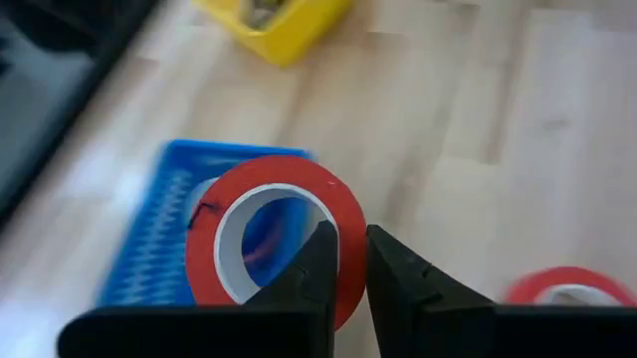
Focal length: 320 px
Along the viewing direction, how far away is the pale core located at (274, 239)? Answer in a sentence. The pale core located at (274, 239) appears at a camera distance of 22.3 cm.
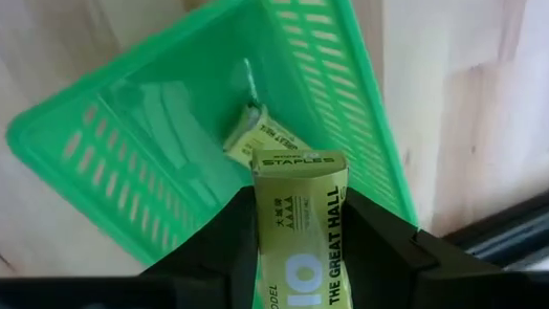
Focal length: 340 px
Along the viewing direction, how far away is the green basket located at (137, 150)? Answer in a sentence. The green basket located at (137, 150) appears at a camera distance of 16.7 cm.
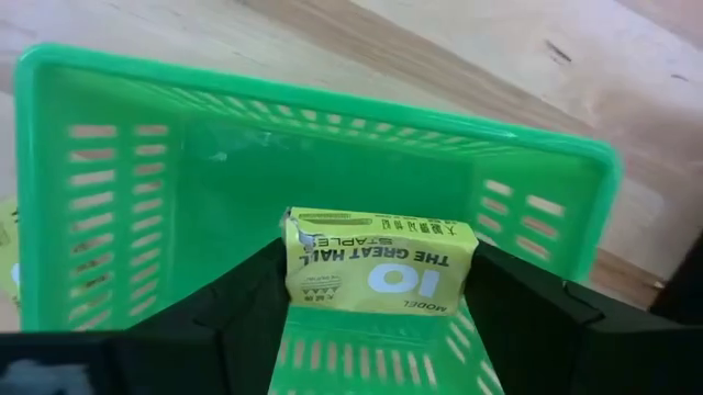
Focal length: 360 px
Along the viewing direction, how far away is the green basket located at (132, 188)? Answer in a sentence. The green basket located at (132, 188) appears at a camera distance of 12.6 cm.
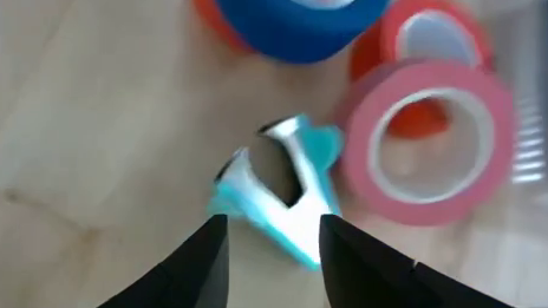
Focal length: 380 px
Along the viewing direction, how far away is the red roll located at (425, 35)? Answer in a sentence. The red roll located at (425, 35) appears at a camera distance of 17.5 cm.
